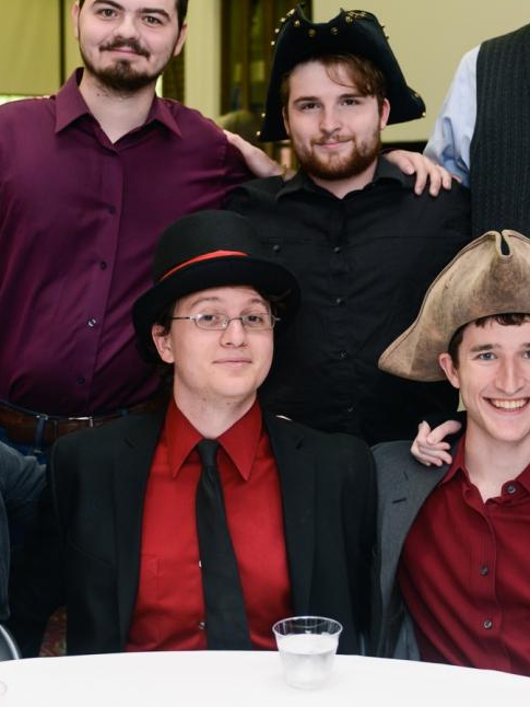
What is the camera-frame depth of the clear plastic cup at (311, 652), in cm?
154.0
